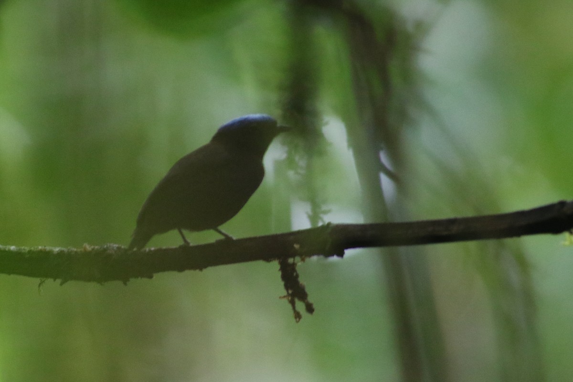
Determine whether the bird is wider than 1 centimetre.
Yes.
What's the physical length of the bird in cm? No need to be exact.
8 centimetres.
